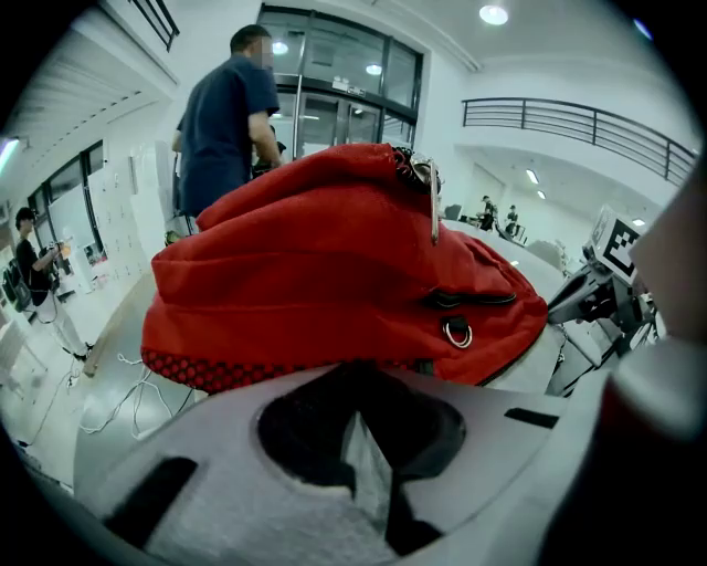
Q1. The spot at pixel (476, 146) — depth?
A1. Around 9.0 feet

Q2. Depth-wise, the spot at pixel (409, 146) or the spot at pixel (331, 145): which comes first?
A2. The spot at pixel (331, 145)

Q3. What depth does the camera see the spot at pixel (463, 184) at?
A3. Around 12.7 feet

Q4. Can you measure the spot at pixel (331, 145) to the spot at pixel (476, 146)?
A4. Around 11.2 feet

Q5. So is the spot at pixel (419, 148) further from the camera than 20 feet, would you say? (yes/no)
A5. No

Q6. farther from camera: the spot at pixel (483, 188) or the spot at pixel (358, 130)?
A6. The spot at pixel (483, 188)

